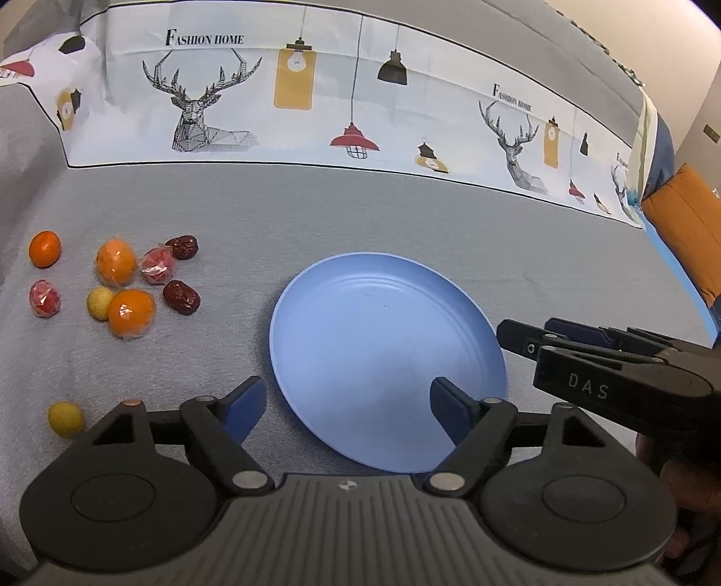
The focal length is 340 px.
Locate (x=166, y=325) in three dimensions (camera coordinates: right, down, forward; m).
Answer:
(-0.149, 0.019, 0.239)

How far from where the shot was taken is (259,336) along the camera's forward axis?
10.13 inches

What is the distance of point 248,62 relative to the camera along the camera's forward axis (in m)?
0.414

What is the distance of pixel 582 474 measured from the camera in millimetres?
52

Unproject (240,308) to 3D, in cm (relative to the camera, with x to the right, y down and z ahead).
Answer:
(-9.3, 0.5, 27.0)

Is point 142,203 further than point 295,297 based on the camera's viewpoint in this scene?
Yes

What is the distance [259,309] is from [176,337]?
7.3 centimetres

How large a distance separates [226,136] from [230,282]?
10.85 inches

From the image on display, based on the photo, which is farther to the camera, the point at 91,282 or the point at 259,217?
the point at 259,217

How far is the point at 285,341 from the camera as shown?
248 millimetres

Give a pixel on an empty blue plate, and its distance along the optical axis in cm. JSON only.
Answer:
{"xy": [383, 324], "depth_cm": 29.3}

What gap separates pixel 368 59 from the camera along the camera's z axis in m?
0.462

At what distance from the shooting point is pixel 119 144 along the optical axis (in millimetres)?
352

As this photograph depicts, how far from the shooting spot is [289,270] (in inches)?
12.25

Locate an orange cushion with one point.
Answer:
(690, 234)

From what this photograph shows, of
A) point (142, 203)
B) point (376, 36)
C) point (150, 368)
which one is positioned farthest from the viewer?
point (376, 36)

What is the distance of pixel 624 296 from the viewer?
1.567 ft

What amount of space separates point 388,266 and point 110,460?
289 mm

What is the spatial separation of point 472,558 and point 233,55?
0.598m
